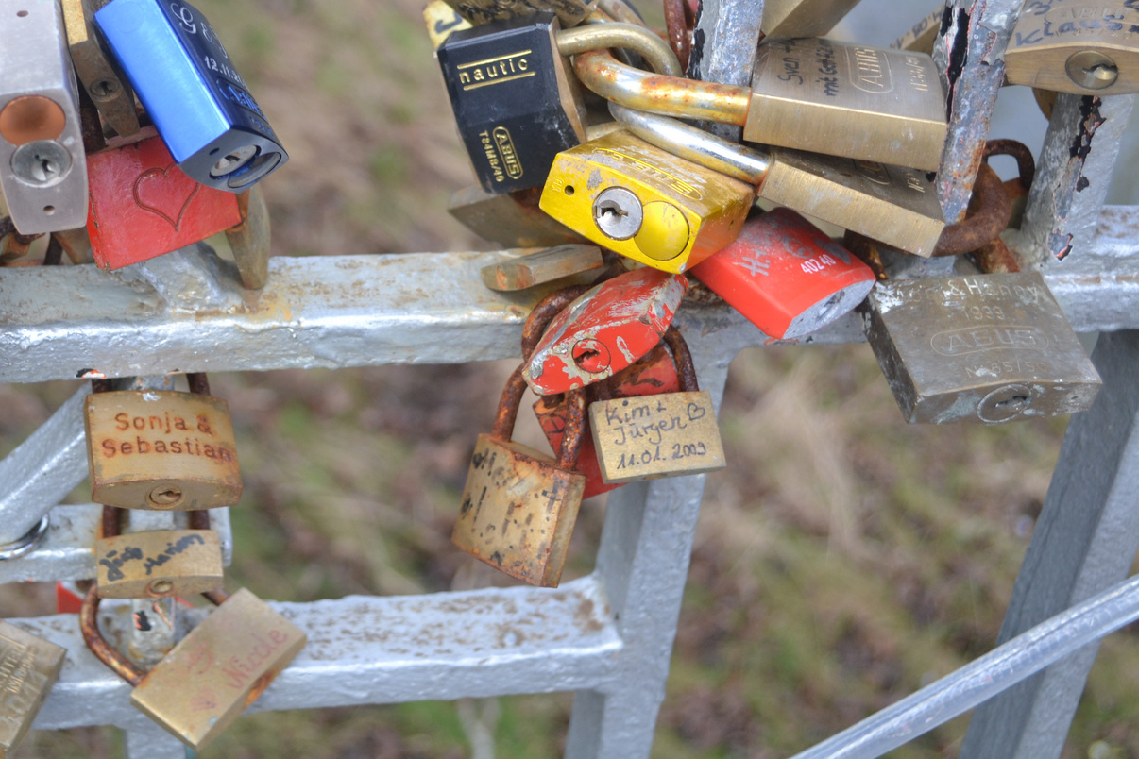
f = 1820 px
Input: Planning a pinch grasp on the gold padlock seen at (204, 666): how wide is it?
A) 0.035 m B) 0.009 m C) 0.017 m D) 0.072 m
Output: A
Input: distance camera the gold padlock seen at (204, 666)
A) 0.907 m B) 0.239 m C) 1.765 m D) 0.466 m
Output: D
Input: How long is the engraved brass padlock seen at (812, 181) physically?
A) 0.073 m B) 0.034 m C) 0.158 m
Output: A
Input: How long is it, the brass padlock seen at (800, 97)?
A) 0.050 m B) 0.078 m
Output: B
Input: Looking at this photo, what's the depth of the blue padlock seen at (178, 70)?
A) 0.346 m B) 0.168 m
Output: A
